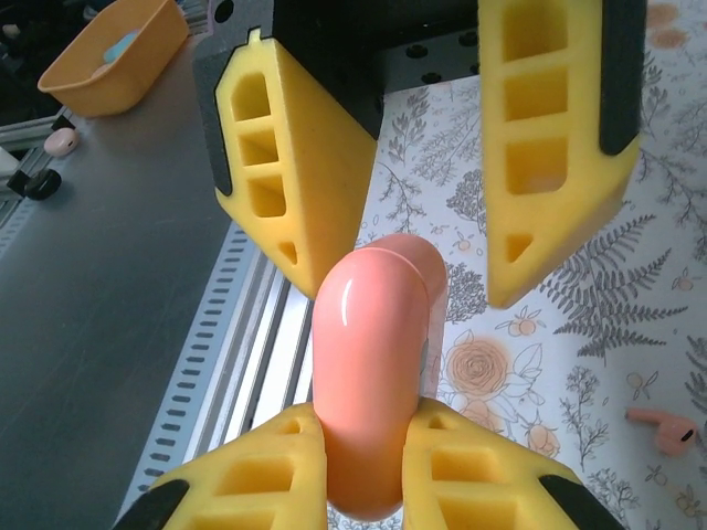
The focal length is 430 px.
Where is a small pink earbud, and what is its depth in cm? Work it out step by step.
Location: (676, 435)
Opposite edges: (655, 444), (665, 411)
Size in the image = √((665 - 655)² + (444 - 411)²) = 34 px
Actual size ≈ 1.8 cm
Distance from the camera = focal length × actual size / size in the image = 430 × 1.8 / 34 = 22.8 cm
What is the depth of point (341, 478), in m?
0.083
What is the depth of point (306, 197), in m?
0.103
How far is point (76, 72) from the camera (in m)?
0.695
